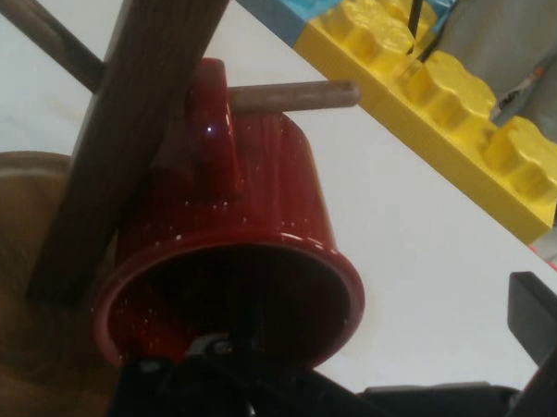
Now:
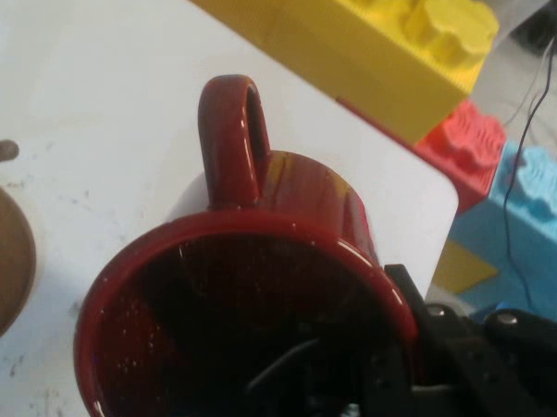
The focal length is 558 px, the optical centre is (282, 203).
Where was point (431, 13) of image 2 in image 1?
[516, 142]
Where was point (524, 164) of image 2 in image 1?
out of view
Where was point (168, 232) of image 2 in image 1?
moved
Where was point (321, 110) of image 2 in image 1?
[457, 200]
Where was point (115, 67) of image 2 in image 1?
hidden
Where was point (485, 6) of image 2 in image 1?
out of view
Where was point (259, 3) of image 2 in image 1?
hidden
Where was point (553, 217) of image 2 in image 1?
out of view
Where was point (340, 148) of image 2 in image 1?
[481, 241]
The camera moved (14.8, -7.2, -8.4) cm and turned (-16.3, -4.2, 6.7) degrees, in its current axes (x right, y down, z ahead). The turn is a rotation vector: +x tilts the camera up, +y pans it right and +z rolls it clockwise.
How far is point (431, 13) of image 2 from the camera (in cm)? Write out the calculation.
In image 1: (516, 142)
Lens distortion: small
Corrected for the turn = (516, 142) rotated by (16.3, 4.2, -6.7) degrees = (569, -68)
Parallax in x = 569 - 431 = 138 px
Pixels from centre = 569 - 282 = 287 px
Depth = (focal length * move right - pixels from centre * move ahead) / parallax = (558 * 14.8 - 287 * (-8.4)) / 138 = (8258.4 - (-2410.8)) / 138 = 10669.2 / 138 = 77.3 cm
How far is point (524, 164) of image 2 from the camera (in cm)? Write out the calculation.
In image 1: out of view, so can't triangulate
Estimated depth ≈ 96.7 cm
